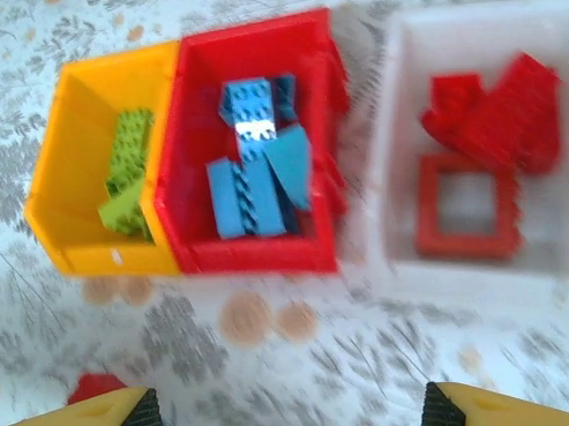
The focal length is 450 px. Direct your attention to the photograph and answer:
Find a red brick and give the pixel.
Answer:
[92, 388]

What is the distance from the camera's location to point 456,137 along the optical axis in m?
0.282

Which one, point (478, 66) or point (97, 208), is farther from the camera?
point (97, 208)

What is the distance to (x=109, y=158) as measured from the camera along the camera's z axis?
430 millimetres

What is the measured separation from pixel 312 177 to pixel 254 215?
0.075 meters

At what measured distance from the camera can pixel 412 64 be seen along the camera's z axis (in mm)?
310

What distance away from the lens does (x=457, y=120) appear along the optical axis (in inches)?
11.61

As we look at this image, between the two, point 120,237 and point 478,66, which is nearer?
point 478,66

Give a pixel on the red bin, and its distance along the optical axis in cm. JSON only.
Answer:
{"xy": [260, 260], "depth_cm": 31.1}

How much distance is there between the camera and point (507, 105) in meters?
0.271

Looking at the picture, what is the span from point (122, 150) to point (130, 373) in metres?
0.203

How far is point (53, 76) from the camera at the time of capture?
52.6 centimetres

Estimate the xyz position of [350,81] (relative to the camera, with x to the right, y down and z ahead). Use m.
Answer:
(0.055, -0.110, 0.383)

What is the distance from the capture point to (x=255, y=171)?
0.343m

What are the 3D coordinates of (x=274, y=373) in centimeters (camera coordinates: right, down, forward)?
(-0.7, 11.6, 31.9)

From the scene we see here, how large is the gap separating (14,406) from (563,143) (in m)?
0.475

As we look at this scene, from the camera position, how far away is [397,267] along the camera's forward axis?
0.885 ft

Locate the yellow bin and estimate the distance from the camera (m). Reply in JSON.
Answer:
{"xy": [75, 131], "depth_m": 0.395}

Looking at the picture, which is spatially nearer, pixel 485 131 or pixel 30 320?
pixel 485 131

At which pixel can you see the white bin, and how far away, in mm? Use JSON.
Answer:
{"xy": [398, 165], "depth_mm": 290}

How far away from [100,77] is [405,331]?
326 mm
